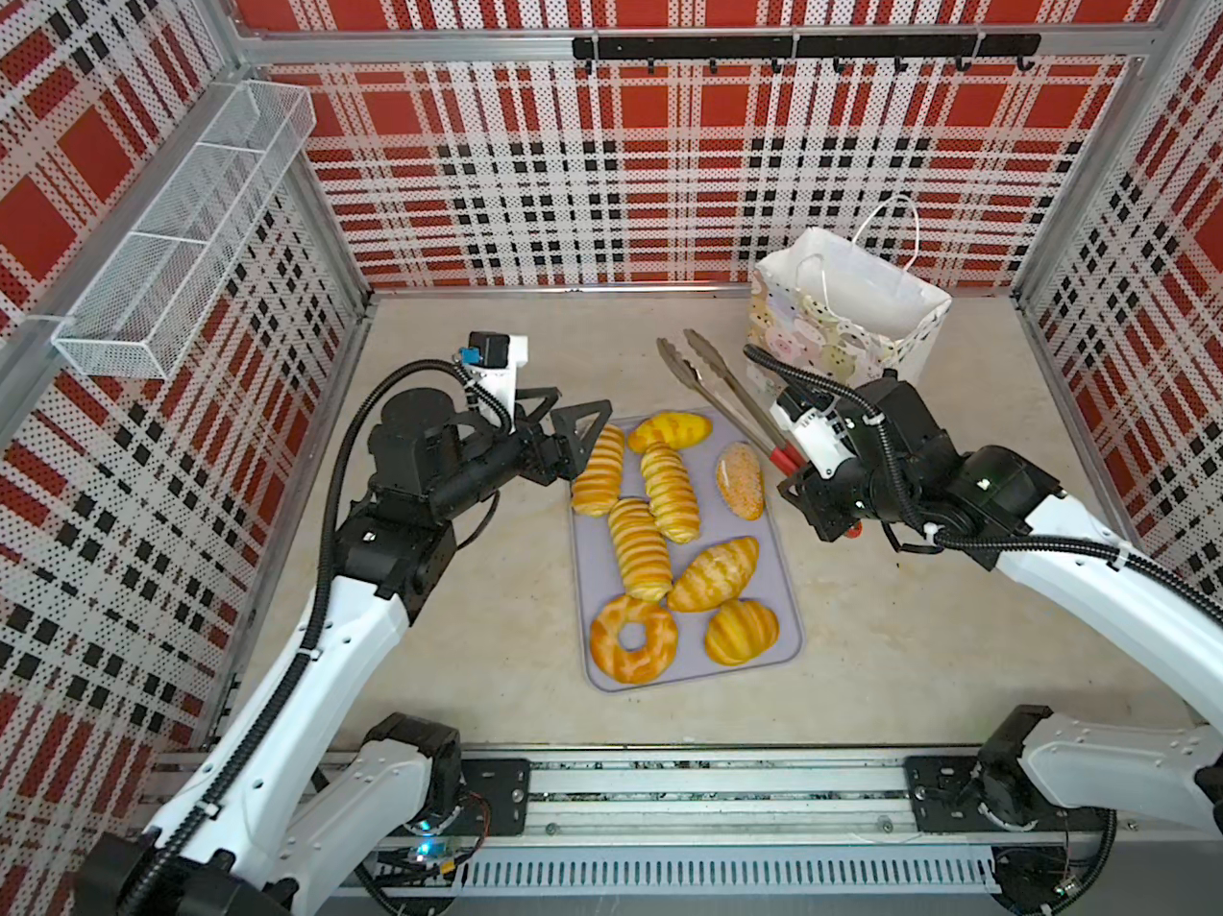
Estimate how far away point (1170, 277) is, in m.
0.927
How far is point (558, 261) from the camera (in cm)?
125.0
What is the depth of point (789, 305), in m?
0.903
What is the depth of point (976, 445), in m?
1.037
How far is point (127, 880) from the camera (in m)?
0.376
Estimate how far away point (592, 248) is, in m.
1.231
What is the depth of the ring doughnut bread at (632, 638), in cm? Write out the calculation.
Edge pixels: (589, 638), (676, 638)
True span ≈ 10.5 cm
Span in pixels = 676 − 589 = 87 px
Focal length ≈ 700 px
Distance = focal length × true span ÷ span in pixels = 700 × 10.5 ÷ 87 = 84.5 cm
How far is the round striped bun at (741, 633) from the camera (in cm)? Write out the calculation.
Edge pixels: (725, 665), (757, 601)
True span ≈ 8.1 cm
Span in pixels = √((757 − 725)² + (665 − 601)²) = 72 px
Distance = focal length × true span ÷ span in pixels = 700 × 8.1 ÷ 72 = 78.8 cm
